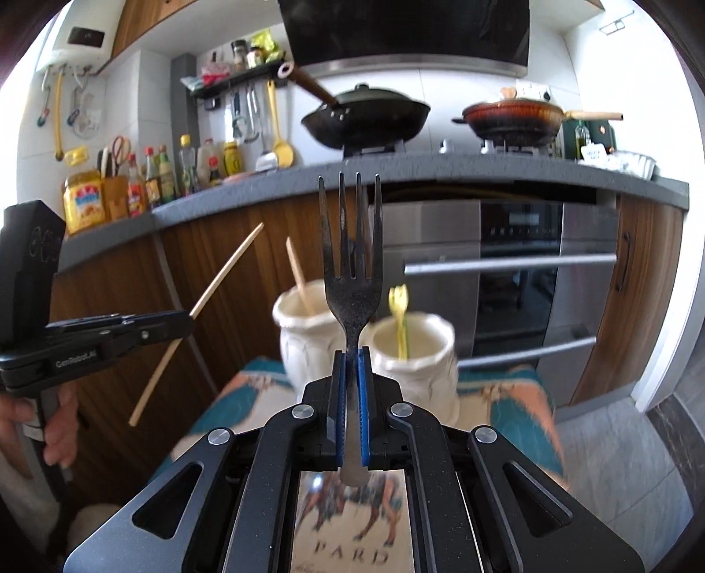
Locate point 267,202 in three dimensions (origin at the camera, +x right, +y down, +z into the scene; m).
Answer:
(-0.154, -0.159, 0.455)

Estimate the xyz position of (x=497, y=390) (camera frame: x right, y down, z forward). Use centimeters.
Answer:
(18.0, 12.4, 28.9)

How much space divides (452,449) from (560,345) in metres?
0.60

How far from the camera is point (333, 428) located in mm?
73

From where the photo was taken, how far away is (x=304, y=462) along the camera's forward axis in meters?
0.07

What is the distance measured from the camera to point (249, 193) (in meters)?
0.42

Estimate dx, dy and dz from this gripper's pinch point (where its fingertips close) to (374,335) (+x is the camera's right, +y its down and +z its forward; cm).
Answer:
(1.9, 0.4, 11.9)

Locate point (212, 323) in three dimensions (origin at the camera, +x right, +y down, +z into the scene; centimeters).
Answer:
(-33.0, 7.5, 57.8)

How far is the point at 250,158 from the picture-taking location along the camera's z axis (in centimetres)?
92.1

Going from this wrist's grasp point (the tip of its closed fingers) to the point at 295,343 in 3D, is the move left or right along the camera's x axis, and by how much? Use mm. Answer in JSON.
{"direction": "left", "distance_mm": 51}

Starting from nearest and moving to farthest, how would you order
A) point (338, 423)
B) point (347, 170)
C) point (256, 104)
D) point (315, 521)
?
point (338, 423) < point (315, 521) < point (347, 170) < point (256, 104)

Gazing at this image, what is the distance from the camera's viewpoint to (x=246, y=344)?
590 mm

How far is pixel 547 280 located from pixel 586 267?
116 millimetres

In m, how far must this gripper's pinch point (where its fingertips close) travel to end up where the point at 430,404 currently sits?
0.12

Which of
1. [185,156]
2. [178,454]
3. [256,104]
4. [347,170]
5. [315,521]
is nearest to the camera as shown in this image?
[315,521]

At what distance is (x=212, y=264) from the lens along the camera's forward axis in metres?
0.52

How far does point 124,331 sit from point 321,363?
0.16 meters

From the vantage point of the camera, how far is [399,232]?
45.9 cm

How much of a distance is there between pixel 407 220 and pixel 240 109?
0.86m

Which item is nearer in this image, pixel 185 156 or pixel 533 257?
pixel 533 257

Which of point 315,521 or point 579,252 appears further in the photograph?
point 579,252

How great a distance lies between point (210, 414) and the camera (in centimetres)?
30.8

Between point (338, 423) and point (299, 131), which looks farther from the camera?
point (299, 131)

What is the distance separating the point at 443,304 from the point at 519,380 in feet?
0.76

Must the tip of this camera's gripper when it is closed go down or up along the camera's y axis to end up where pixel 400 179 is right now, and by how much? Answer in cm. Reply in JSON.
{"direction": "up", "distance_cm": 21.2}

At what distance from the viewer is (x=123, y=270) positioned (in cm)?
39.9
